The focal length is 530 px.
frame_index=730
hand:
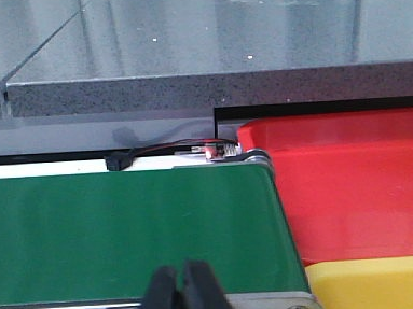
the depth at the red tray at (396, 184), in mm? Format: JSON {"answer_mm": 502}
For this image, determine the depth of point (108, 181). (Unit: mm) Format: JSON {"answer_mm": 389}
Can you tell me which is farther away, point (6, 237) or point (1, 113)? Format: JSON {"answer": "point (1, 113)"}
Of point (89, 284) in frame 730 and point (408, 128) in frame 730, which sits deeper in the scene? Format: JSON {"answer": "point (408, 128) in frame 730"}
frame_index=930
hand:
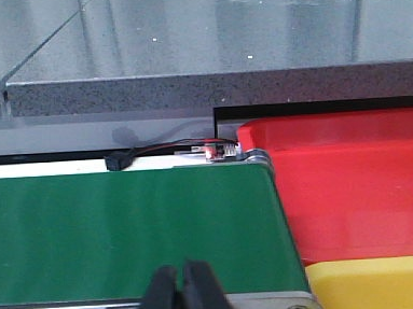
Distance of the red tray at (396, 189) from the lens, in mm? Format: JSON {"answer_mm": 493}
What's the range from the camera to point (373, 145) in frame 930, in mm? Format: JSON {"answer_mm": 565}
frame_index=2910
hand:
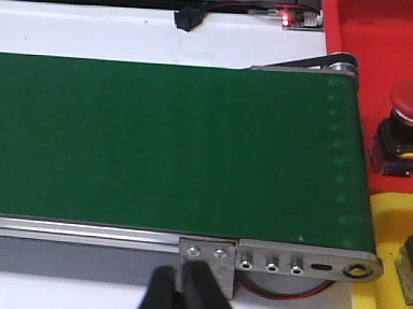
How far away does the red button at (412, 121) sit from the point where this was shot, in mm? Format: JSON {"answer_mm": 357}
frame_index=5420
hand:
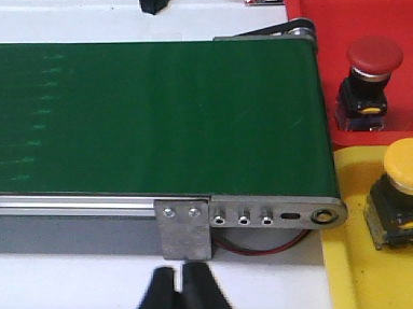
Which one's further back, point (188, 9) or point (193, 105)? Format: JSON {"answer": "point (188, 9)"}
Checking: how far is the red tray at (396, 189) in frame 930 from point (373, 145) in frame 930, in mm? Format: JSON {"answer_mm": 83}
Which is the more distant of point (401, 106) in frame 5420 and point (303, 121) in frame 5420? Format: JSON {"answer": "point (401, 106) in frame 5420"}
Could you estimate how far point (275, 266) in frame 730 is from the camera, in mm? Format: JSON {"answer_mm": 292}
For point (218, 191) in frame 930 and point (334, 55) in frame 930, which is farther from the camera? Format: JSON {"answer": "point (334, 55) in frame 930"}
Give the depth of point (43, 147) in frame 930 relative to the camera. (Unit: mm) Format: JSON {"answer_mm": 582}
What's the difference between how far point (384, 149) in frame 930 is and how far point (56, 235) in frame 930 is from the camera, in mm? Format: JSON {"answer_mm": 234}
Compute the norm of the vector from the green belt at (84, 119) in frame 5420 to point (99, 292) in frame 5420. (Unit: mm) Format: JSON {"answer_mm": 119}
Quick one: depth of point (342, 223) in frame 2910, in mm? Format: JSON {"answer_mm": 302}
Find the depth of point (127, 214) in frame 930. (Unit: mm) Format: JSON {"answer_mm": 349}
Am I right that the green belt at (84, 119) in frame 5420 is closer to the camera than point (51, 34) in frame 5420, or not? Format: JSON {"answer": true}
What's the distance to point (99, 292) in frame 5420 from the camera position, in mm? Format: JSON {"answer_mm": 353}
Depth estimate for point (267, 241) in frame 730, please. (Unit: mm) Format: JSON {"answer_mm": 313}
